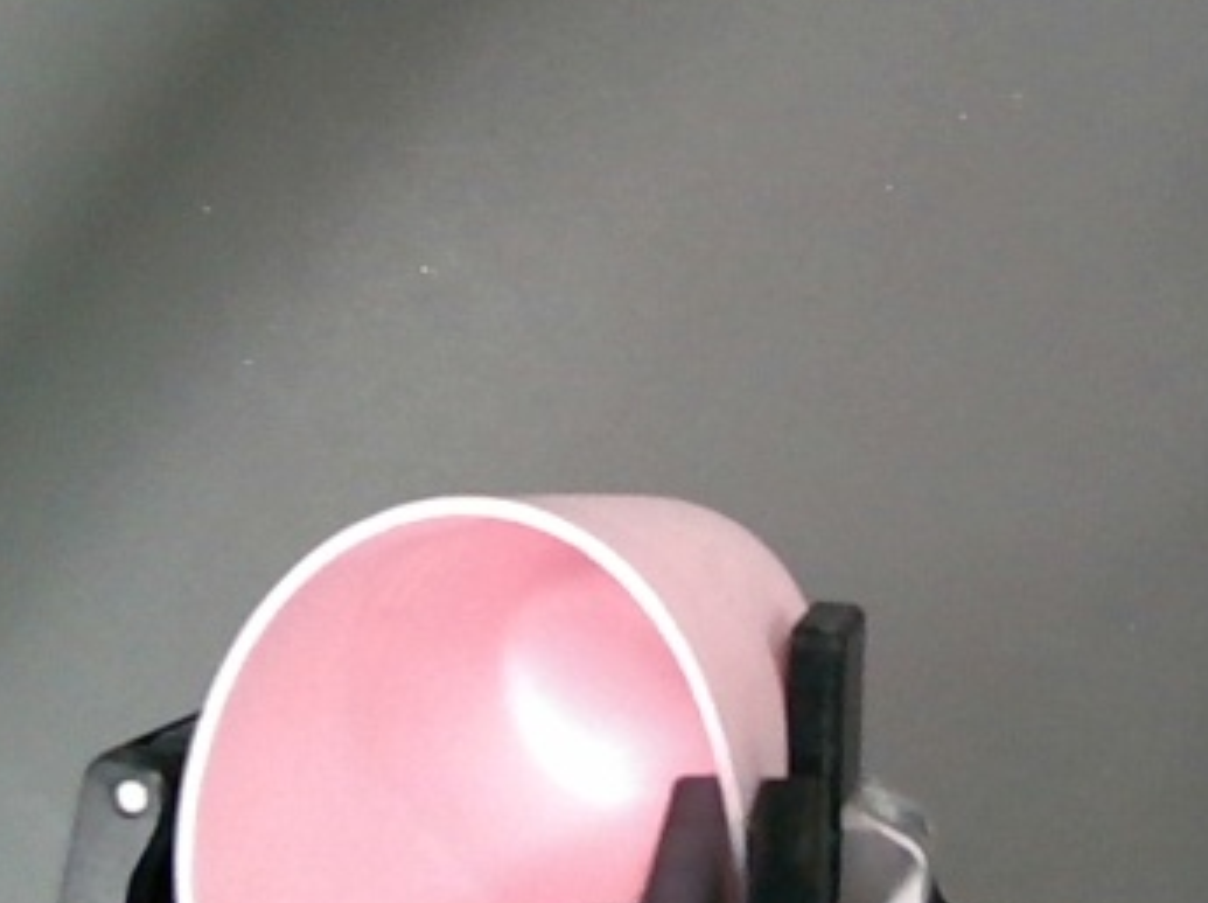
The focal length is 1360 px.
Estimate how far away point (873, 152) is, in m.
0.565
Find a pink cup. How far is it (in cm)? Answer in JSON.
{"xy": [453, 719], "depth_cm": 21.0}
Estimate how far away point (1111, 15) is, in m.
0.537
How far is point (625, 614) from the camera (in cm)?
22.2
